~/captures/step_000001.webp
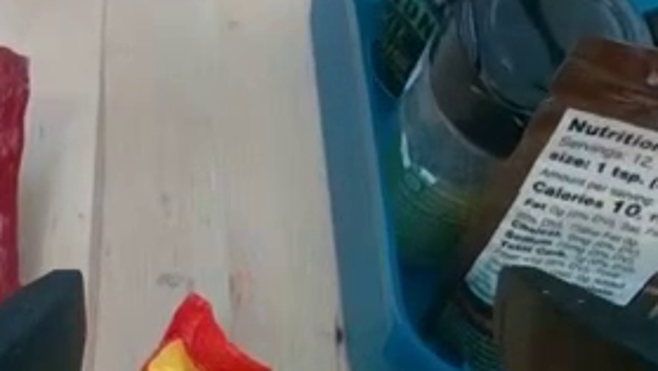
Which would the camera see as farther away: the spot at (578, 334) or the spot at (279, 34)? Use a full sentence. Of the spot at (578, 334) and the spot at (279, 34), the more remote from the camera is the spot at (279, 34).
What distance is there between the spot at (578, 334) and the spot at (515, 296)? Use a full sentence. The distance of the spot at (578, 334) from the spot at (515, 296) is about 1.7 centimeters.
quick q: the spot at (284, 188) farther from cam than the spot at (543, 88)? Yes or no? yes
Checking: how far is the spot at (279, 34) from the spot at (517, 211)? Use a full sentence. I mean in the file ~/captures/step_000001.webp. The estimated distance from the spot at (517, 211) to the spot at (279, 34) is 14.6 centimeters.
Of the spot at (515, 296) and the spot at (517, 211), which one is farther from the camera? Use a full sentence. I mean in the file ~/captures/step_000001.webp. Of the pair the spot at (517, 211) and the spot at (515, 296), the one farther out is the spot at (517, 211).
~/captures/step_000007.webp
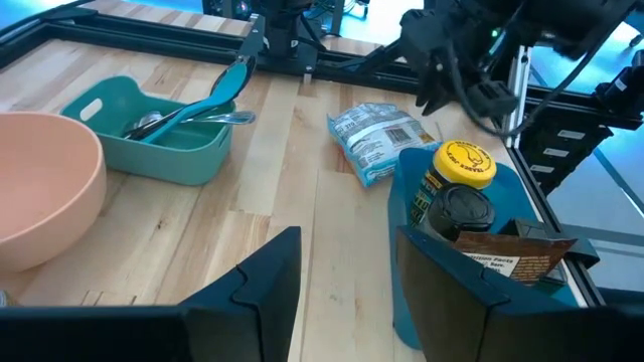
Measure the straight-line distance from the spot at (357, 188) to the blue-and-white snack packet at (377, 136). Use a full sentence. The Euclidean distance from the spot at (357, 188) to the blue-and-white snack packet at (377, 136) measures 6.6 centimeters.
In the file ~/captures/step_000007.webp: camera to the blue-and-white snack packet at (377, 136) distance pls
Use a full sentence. The blue-and-white snack packet at (377, 136) sits 38.3 centimeters from the camera.
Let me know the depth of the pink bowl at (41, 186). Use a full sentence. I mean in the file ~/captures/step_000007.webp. The pink bowl at (41, 186) is at a depth of 29.9 centimeters.
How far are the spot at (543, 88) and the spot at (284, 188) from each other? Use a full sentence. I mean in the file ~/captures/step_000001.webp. From the spot at (543, 88) to the spot at (284, 188) it is 11.0 centimeters.
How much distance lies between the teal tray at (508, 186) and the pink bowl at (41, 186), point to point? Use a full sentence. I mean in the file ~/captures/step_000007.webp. The vector from the teal tray at (508, 186) to the pink bowl at (41, 186) has a length of 45.3 centimeters.
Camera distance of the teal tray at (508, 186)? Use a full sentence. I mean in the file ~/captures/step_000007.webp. From where the picture was taken, the teal tray at (508, 186) is about 33.2 centimeters away.
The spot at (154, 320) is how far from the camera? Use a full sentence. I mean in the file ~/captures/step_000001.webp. Judging by eye, the spot at (154, 320) is 22.8 centimeters from the camera.
